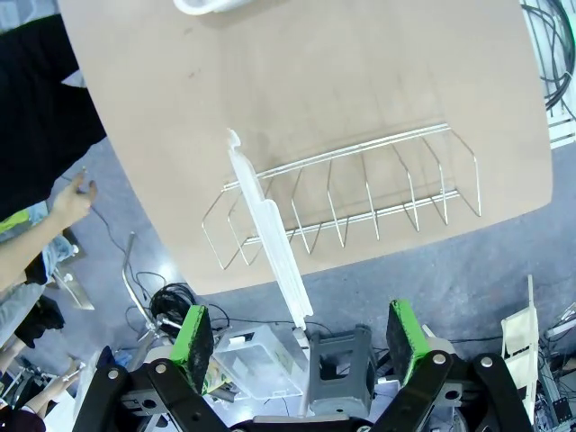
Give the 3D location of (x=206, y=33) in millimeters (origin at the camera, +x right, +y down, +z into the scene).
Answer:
(-101, -224, 346)

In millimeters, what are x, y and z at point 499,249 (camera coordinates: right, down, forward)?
(984, 151, 1298)

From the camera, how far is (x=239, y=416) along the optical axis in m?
2.239

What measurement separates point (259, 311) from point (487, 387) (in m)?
1.769

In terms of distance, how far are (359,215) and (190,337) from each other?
1.112 feet

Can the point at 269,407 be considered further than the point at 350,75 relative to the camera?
Yes

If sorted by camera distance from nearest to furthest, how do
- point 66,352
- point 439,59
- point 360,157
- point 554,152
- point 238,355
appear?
point 439,59 < point 360,157 < point 554,152 < point 238,355 < point 66,352

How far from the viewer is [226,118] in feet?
1.291

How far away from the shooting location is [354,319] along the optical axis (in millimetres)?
1639

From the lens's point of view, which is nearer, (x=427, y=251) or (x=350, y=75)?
(x=350, y=75)

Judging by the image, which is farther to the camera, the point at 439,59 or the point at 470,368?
the point at 439,59

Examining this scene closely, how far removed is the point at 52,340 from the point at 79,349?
1.437ft

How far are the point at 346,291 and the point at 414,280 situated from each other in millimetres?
340

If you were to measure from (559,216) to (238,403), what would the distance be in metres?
2.376

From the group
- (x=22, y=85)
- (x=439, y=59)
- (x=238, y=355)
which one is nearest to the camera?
(x=439, y=59)

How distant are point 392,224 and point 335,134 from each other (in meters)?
0.142

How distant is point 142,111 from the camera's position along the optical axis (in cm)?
40.4

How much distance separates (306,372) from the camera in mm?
1920

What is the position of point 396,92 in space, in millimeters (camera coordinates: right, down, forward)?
(124, -145, 346)

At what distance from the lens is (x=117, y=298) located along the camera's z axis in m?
1.939

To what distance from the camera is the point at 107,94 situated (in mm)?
399

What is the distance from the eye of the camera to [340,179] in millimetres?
406

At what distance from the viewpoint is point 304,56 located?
344 millimetres
